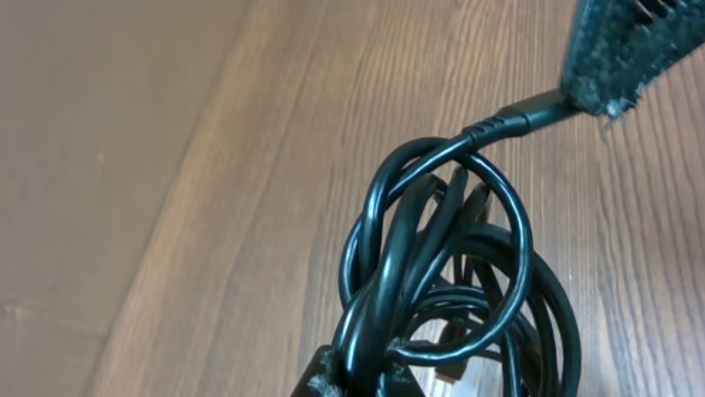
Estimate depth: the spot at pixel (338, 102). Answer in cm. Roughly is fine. 60
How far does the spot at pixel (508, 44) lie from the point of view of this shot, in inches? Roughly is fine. 21
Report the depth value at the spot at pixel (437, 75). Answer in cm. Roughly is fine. 55
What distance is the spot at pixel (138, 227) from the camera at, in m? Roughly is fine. 0.61
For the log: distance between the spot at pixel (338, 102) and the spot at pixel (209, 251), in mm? 246
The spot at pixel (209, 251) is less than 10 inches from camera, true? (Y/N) N
